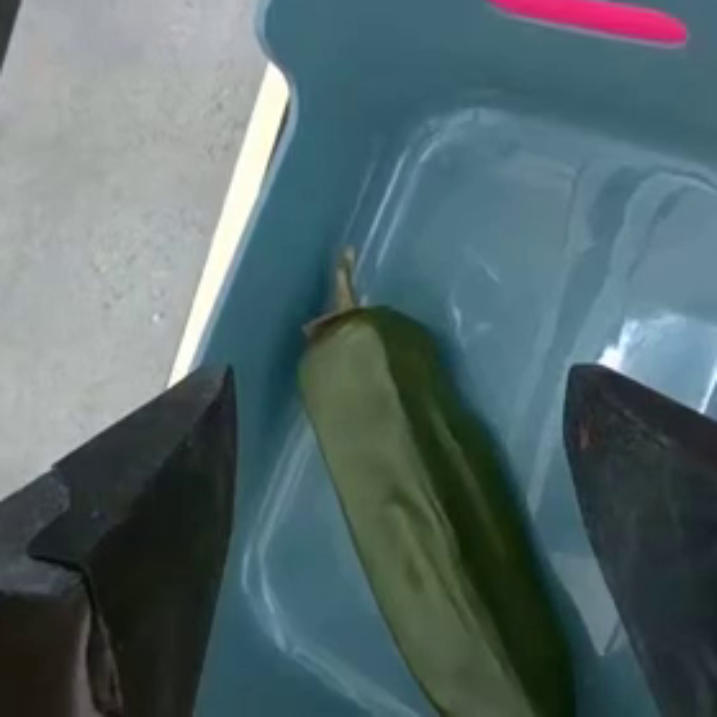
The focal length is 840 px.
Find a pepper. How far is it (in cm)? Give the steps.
Position in the image: (427, 499)
Endpoints: (347, 524), (501, 467)
Apparent size = √((501 − 347)² + (524 − 467)²) = 164 px
Real size ≈ 4.4 cm
Distance = focal length × real size ÷ apparent size = 840 × 4.4 ÷ 164 = 22.5 cm
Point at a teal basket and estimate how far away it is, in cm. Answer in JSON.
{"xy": [620, 194], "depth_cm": 22.8}
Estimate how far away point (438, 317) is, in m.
0.248
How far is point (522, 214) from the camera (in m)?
0.241
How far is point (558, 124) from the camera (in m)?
0.236
